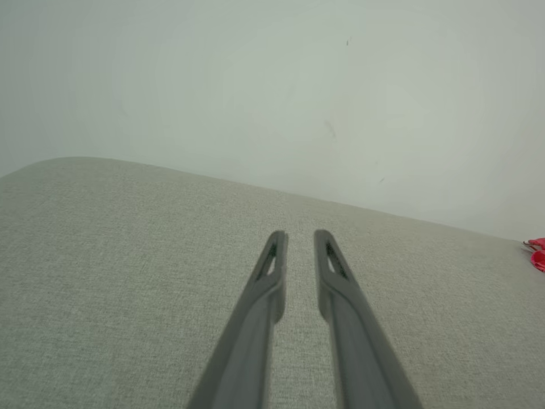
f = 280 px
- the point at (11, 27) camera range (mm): 501
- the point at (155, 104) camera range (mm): 569
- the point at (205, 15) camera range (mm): 489
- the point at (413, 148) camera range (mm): 618
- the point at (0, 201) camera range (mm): 294
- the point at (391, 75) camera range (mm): 539
